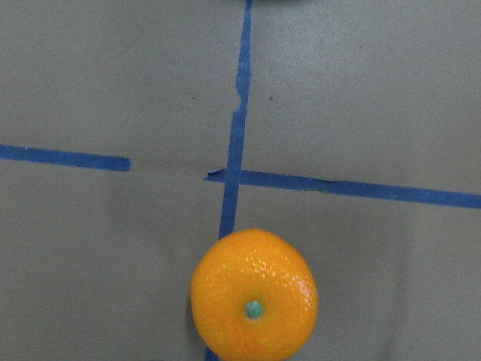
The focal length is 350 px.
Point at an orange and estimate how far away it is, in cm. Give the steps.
Location: (254, 291)
Opposite edges: (191, 295), (317, 295)
Apparent size = 317 - 191 = 126 px
Actual size ~ 7.1 cm
Distance from the camera = focal length * actual size / apparent size = 350 * 7.1 / 126 = 19.7 cm
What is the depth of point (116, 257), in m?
0.239
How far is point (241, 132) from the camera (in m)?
0.243
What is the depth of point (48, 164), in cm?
24.4
